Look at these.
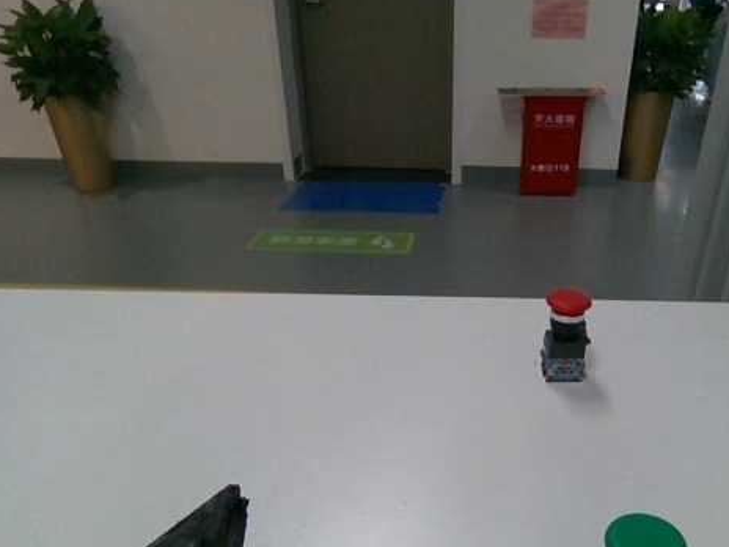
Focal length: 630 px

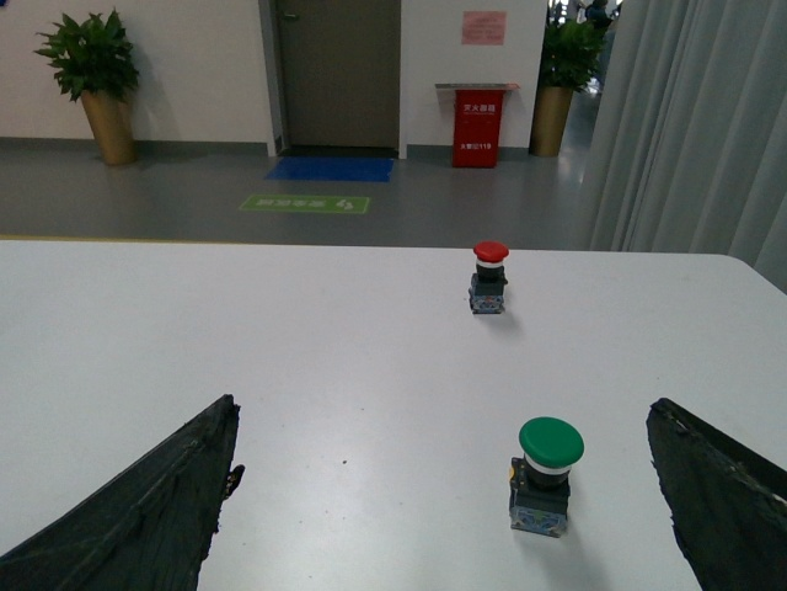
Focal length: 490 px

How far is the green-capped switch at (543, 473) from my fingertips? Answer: Approx. 21.2 cm
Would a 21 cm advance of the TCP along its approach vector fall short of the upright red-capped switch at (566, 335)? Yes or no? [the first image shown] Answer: Yes
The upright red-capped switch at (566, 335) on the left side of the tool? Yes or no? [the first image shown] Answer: No
